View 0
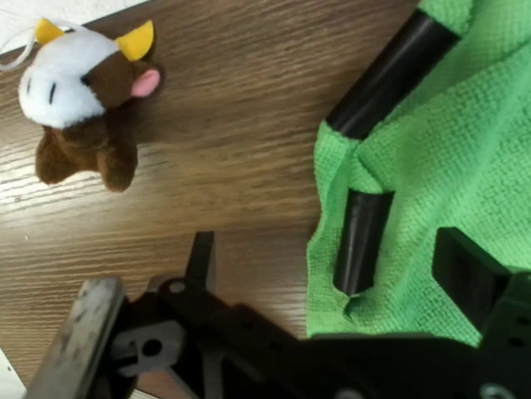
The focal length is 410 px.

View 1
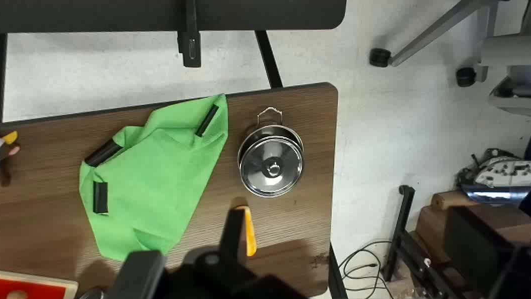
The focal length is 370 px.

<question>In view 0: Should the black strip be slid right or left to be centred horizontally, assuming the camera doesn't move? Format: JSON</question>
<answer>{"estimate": "left"}</answer>
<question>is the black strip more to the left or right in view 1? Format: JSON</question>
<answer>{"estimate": "left"}</answer>
